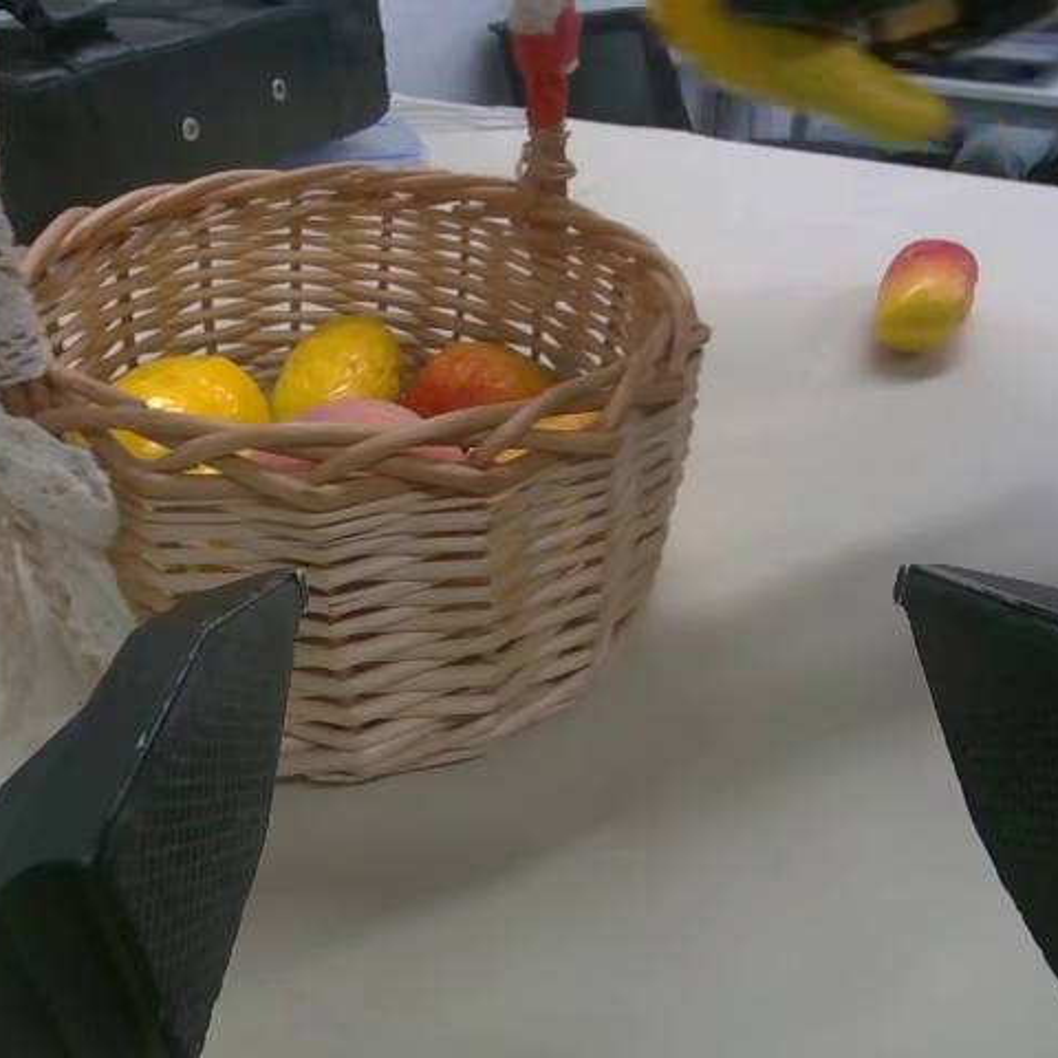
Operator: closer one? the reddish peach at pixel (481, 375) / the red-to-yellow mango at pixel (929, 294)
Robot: reddish peach
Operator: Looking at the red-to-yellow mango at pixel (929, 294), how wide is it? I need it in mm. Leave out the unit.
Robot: 44
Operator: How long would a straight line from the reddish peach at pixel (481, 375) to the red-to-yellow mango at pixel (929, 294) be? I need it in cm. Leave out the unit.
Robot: 25.0
